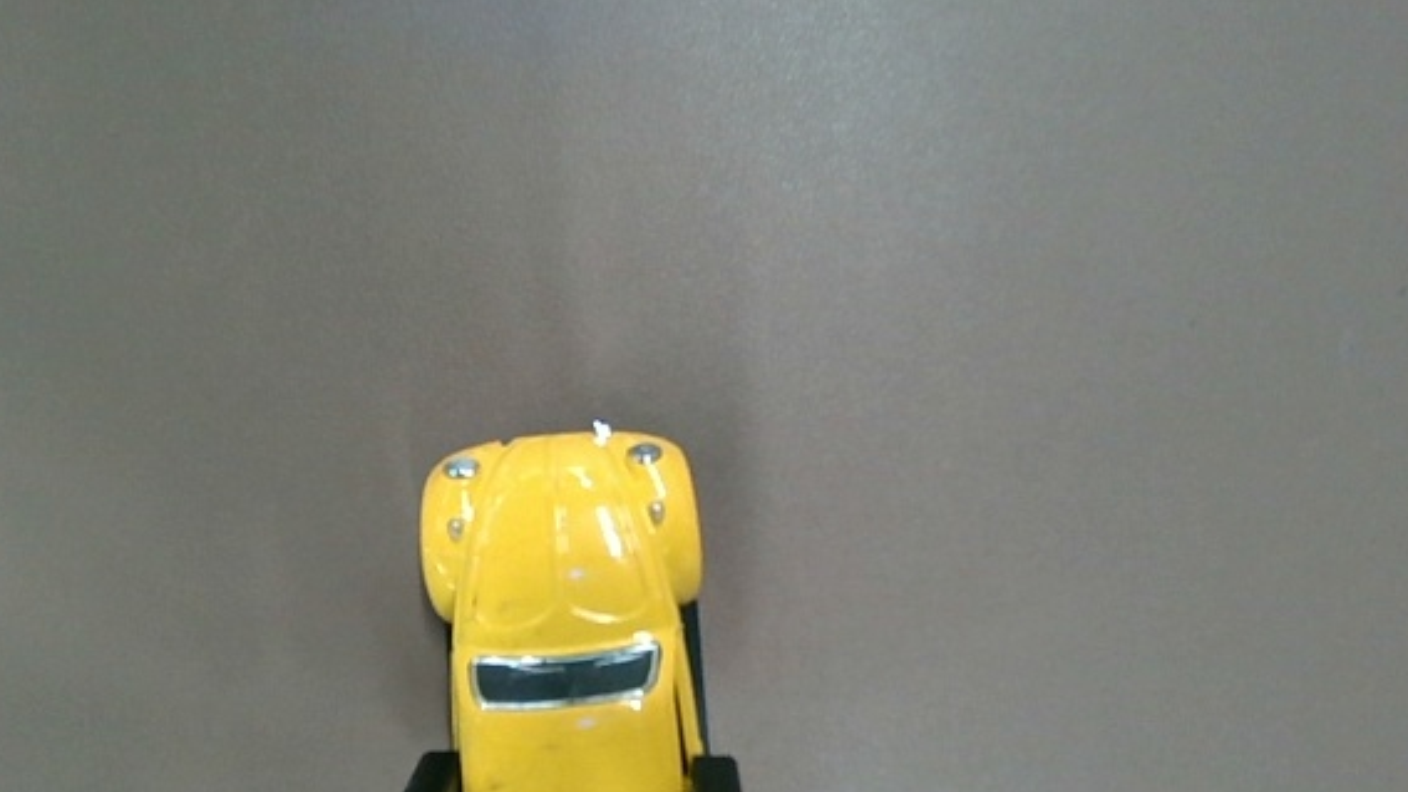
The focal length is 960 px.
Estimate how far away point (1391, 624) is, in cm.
18.6
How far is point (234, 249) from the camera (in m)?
0.180
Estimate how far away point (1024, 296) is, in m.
0.183
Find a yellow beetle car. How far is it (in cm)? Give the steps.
Position in the image: (559, 542)
Endpoints: (454, 742), (701, 715)
Size in the image = sqrt((701 - 454)**2 + (742 - 715)**2) = 248 px
True size ~ 4.0 cm
Distance = focal length * true size / size in the image = 960 * 4.0 / 248 = 15.5 cm
